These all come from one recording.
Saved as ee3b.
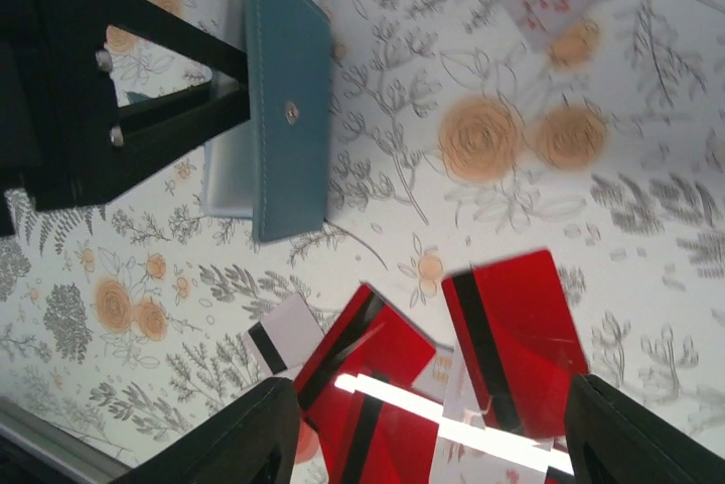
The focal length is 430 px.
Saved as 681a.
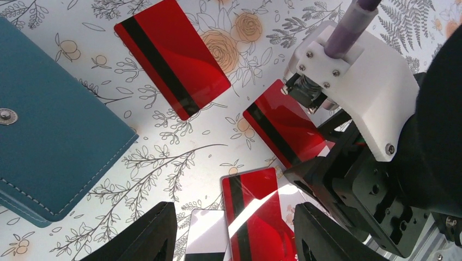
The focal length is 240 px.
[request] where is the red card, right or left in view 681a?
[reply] left
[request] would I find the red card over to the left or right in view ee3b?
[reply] right
